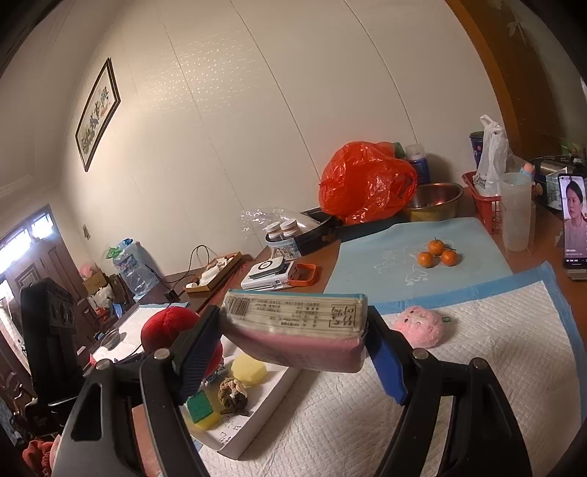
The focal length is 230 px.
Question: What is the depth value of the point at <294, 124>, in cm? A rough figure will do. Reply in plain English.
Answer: Somewhere near 75 cm.

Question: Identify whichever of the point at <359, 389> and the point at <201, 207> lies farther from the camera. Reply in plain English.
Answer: The point at <201, 207> sits farther back.

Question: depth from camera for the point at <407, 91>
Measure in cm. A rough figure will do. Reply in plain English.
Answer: 54 cm from the camera.

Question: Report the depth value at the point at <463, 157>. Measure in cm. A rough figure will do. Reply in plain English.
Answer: It's 57 cm away.

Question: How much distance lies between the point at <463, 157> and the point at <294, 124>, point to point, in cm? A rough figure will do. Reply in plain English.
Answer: About 63 cm.

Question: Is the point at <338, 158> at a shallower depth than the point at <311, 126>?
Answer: yep

